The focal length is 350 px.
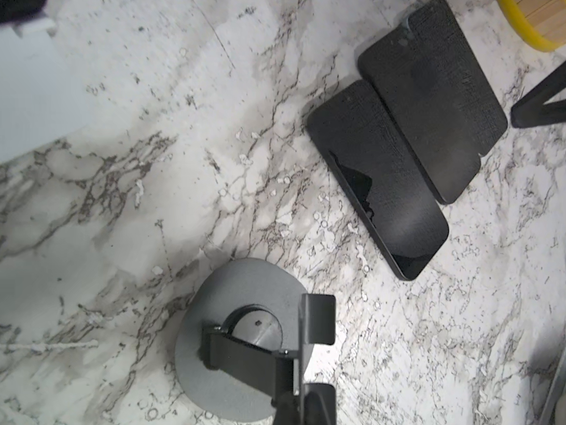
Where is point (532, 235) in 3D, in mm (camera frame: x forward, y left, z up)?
(359, -264, -22)

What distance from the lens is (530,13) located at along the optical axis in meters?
0.391

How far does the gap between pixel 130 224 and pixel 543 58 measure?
0.514 meters

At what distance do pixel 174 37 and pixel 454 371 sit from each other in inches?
12.47

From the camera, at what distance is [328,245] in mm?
252

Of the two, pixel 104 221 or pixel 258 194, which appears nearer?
pixel 104 221

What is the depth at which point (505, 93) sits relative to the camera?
38.2 centimetres

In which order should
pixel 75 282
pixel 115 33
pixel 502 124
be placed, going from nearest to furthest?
pixel 75 282, pixel 115 33, pixel 502 124

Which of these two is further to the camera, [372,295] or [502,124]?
[502,124]

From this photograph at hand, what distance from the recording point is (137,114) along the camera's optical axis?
0.211 meters

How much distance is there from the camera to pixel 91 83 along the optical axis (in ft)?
0.667

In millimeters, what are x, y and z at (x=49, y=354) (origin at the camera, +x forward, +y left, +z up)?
(175, 114, -65)

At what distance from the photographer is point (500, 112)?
14.04 inches

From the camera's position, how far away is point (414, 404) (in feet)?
0.853

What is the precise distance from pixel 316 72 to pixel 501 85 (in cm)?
24.4

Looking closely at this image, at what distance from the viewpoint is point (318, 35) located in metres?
0.281

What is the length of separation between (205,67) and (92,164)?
9.3cm

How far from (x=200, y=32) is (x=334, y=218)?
152mm

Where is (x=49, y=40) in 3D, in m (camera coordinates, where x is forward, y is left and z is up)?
(0.192, 0.125, 0.086)

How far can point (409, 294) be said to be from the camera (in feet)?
0.906

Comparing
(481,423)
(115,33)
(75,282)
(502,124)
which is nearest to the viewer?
(75,282)

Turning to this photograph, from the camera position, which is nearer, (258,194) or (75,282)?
(75,282)

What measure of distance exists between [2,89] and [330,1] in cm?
23.8
